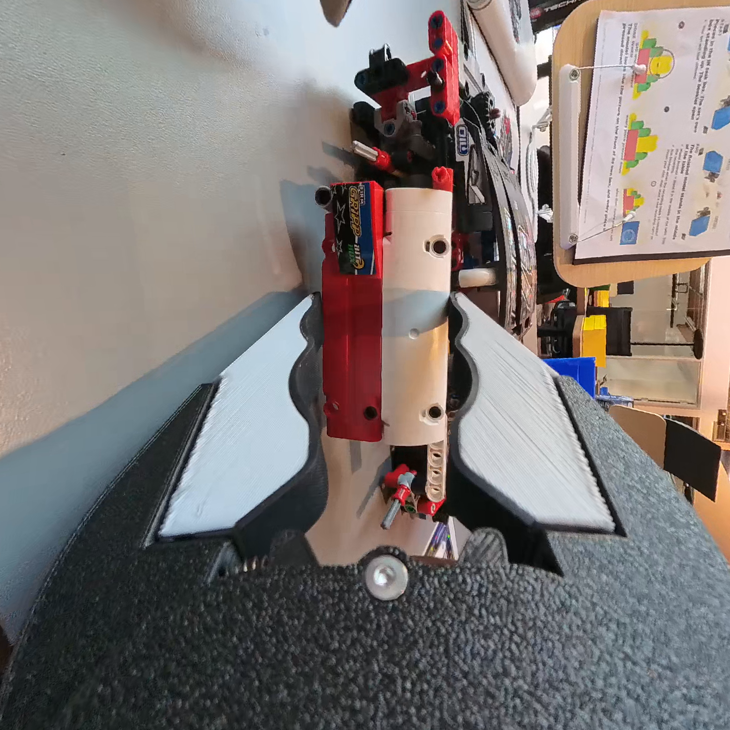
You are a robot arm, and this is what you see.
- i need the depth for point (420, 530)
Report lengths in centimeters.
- 26.5 centimeters from the camera.
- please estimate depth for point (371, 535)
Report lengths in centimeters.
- 20.7 centimeters, roughly.
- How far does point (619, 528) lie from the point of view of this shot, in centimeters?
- 6.2 centimeters or so.
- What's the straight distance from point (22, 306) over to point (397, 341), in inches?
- Roughly 3.9 inches in a straight line.
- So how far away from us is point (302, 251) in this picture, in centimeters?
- It's roughly 14.9 centimeters from the lens.
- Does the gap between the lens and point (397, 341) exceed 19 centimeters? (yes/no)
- No.
